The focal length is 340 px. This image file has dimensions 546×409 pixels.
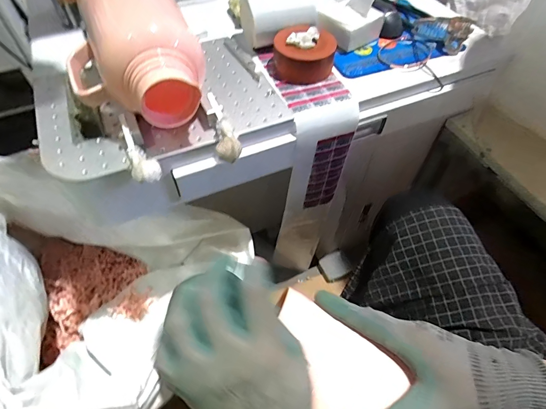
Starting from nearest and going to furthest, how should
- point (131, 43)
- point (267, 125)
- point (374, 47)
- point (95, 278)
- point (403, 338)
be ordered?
point (403, 338), point (131, 43), point (267, 125), point (374, 47), point (95, 278)

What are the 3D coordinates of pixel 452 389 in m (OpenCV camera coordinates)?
(0.145, 0.150, 0.279)

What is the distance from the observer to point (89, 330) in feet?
2.306

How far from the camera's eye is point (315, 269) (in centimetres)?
96.4

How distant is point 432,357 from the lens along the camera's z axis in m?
0.290

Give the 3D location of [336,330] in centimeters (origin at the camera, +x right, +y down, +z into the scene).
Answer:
(6.1, 12.1, 33.0)

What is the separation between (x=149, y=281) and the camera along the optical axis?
29.37 inches

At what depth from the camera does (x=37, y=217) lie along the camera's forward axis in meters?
0.816

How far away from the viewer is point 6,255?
68.5cm

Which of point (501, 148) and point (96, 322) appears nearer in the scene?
point (501, 148)

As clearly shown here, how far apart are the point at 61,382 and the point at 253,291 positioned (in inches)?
19.60

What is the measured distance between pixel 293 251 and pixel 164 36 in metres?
0.614

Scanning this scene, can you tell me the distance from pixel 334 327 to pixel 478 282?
24.4cm

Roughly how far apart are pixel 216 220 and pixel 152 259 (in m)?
0.223

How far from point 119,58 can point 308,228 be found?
19.56 inches

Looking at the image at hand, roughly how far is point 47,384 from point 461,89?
86.1 cm

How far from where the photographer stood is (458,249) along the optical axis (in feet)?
1.545

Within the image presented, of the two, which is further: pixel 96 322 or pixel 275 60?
pixel 96 322

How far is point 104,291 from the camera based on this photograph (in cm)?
87.0

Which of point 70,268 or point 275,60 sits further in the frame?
point 70,268

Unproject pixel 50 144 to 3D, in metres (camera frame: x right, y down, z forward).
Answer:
(-0.295, -0.080, 0.456)

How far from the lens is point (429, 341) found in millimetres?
300

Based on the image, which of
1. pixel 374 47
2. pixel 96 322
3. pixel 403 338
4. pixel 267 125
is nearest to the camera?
pixel 403 338
